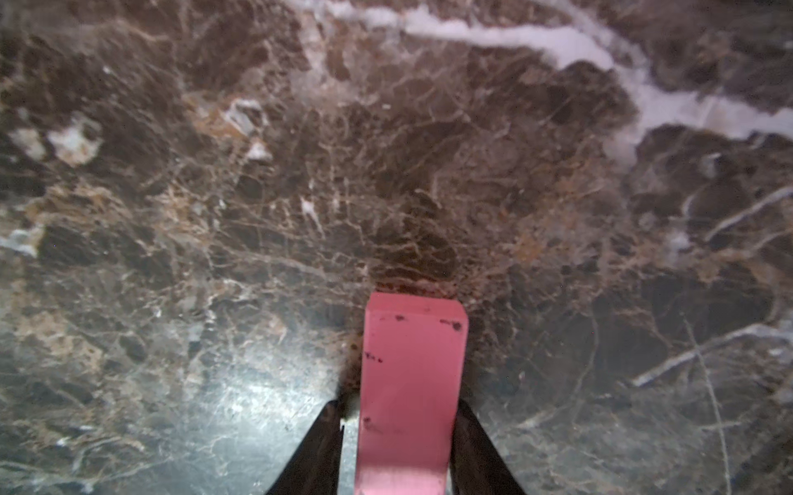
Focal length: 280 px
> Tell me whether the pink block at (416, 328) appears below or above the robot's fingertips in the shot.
above
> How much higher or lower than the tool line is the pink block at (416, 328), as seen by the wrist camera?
3.6 centimeters up
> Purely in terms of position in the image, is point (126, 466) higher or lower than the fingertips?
lower
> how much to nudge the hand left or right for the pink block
0.6 centimeters right
